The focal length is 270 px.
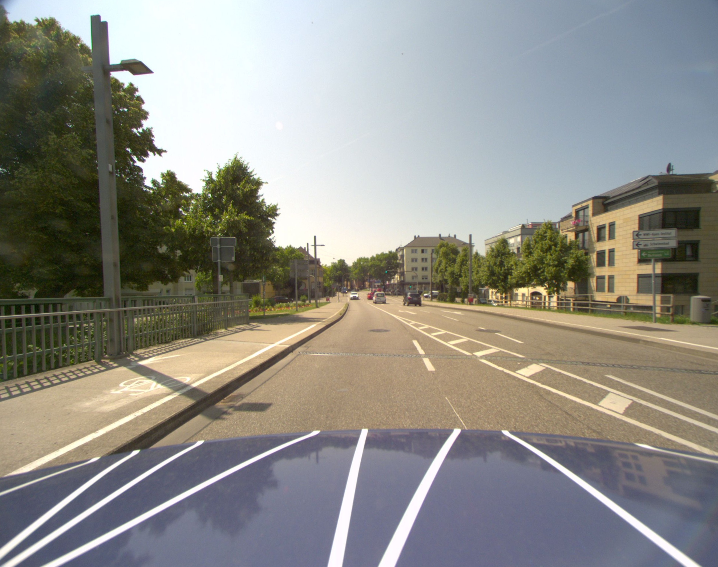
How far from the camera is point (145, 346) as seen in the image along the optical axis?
6.67 metres

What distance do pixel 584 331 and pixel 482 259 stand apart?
22.6 m

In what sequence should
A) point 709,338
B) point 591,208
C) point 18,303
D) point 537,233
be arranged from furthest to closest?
1. point 591,208
2. point 537,233
3. point 18,303
4. point 709,338

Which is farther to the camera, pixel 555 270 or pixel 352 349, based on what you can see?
pixel 555 270

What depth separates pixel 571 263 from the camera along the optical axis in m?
18.8

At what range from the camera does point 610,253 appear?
1077 inches

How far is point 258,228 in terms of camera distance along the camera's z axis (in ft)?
49.9

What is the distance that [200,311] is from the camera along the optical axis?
861 cm

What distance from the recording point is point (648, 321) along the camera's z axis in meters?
11.0

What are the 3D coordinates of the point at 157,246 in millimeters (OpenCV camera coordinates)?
(-10822, -1946, 15080)

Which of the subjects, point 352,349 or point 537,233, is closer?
point 352,349

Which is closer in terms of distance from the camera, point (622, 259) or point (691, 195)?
point (691, 195)

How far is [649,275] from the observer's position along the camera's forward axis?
2309 centimetres

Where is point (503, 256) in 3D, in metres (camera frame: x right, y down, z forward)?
(15.22, -2.82, 28.46)

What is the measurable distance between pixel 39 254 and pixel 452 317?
66.8 feet

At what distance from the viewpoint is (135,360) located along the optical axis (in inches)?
248

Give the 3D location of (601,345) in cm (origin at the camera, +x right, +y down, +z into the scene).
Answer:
(714, 182, 779)

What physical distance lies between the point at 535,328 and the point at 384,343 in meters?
7.58

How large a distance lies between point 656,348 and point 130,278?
77.8ft

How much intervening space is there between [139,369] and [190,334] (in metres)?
2.60

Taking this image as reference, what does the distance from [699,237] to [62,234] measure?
139 feet

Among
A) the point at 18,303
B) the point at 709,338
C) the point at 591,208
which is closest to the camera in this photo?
the point at 709,338

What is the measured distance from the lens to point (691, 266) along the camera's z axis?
72.0ft
